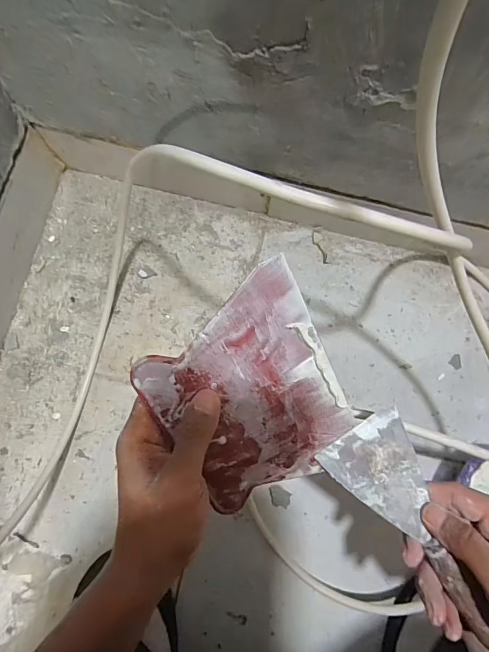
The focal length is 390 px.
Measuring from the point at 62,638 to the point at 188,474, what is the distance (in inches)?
4.93

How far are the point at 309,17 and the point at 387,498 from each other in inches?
13.25

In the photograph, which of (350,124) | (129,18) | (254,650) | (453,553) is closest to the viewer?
(453,553)

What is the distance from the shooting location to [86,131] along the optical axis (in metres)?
0.434

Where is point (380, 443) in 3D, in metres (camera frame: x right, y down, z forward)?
(0.103, 0.089, 0.294)

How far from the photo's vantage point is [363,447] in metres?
0.293

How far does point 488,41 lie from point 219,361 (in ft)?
0.863

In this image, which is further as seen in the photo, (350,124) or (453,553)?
(350,124)

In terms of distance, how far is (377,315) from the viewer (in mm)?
501

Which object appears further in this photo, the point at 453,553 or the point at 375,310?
the point at 375,310

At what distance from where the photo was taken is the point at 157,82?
0.341 m

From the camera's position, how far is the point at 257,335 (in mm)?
258

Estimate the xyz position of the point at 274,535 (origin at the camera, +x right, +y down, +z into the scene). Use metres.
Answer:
(0.034, 0.237, 0.439)

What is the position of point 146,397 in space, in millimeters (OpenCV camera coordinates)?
(-63, 46, 251)

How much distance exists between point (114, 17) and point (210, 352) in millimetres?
261

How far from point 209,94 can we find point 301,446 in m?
0.305

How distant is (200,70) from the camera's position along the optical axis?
12.44 inches

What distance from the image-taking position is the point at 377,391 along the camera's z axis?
1.573 ft

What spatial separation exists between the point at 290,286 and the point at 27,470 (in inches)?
15.81

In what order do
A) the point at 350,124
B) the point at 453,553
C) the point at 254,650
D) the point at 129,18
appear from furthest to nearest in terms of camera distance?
the point at 254,650, the point at 350,124, the point at 129,18, the point at 453,553

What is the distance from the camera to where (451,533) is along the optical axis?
265 mm

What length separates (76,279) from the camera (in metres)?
0.504

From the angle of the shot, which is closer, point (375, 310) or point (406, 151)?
point (406, 151)
